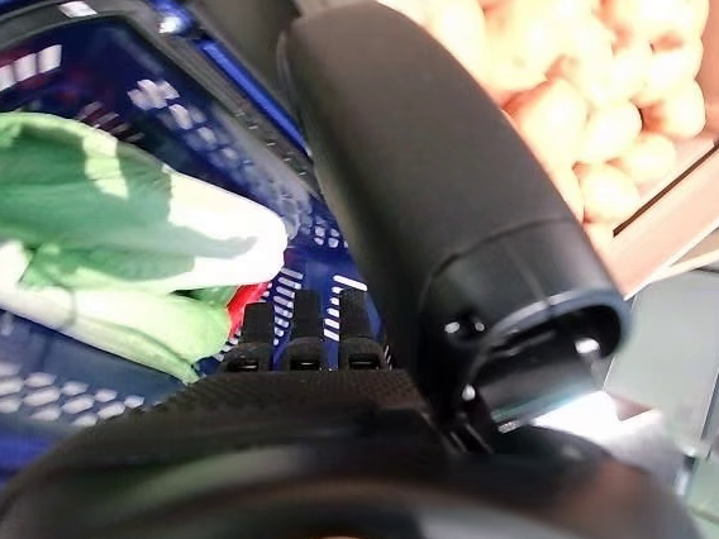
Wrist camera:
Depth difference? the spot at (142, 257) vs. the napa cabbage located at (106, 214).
around 2.8 inches
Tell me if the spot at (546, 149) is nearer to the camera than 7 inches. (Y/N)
N
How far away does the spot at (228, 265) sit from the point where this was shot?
around 16.8 inches
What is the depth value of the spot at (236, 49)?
around 10.3 inches
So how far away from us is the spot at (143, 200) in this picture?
around 12.3 inches
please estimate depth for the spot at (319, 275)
around 20.1 inches
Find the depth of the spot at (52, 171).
around 10.3 inches
